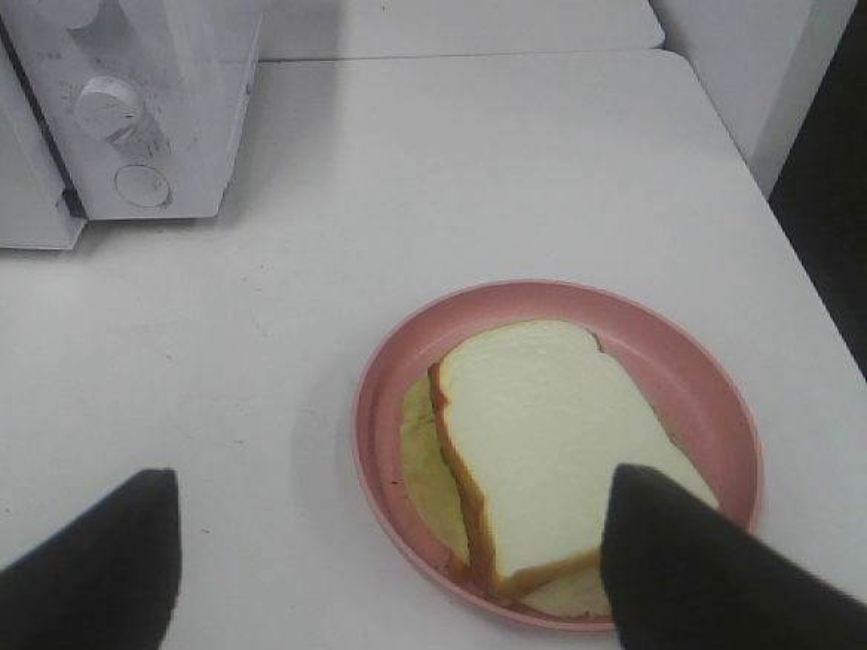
- Sideways move to line up with the sandwich at (554, 445), please. (in inches)
- For the sandwich at (554, 445): 3.2 in to the right.
- If we only count the gripper's forward direction, how far is the round pink plate at (409, 373) from the fingertips in inches?
- Roughly 11.6 in ahead of the tips.
- In gripper-forward terms, how far away is the sandwich at (554, 445) from the tips in inches?
- Approx. 8.2 in.
- Before grasping the round pink plate at (409, 373), should you move the gripper right?
- Yes.
